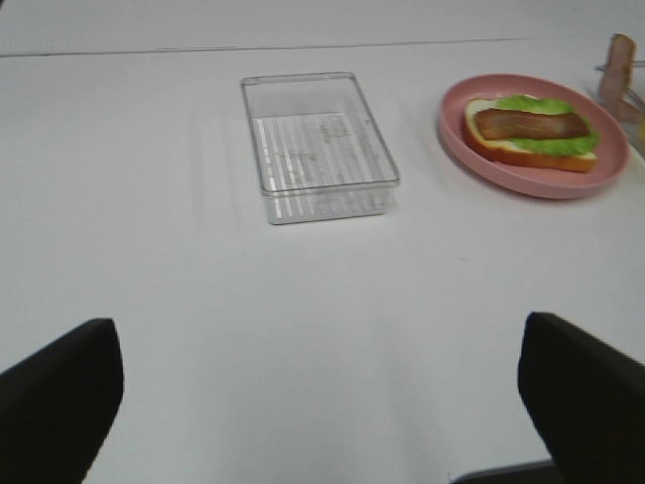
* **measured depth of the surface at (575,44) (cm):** 76.1
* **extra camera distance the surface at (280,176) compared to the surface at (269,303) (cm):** 10.8
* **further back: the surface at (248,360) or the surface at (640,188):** surface at (640,188)
